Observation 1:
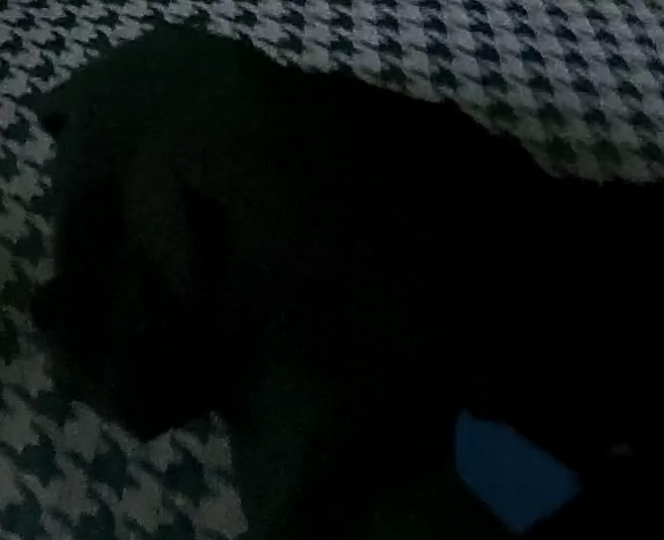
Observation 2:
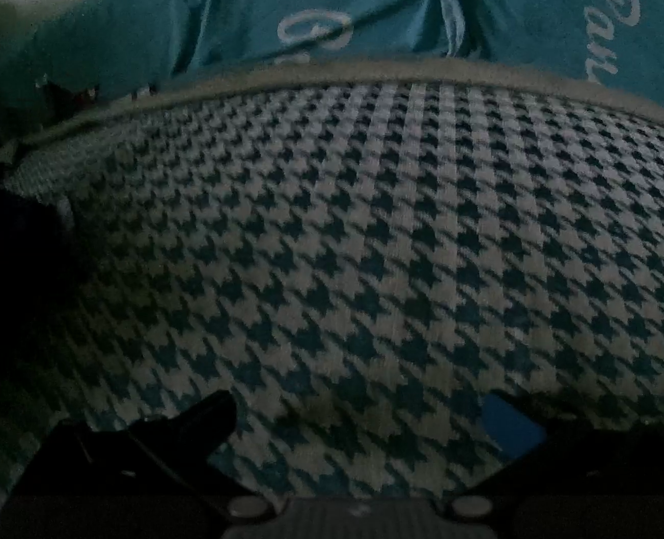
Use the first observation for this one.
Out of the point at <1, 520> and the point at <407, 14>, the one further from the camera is the point at <407, 14>.
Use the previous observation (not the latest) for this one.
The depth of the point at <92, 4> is 37.6 cm.
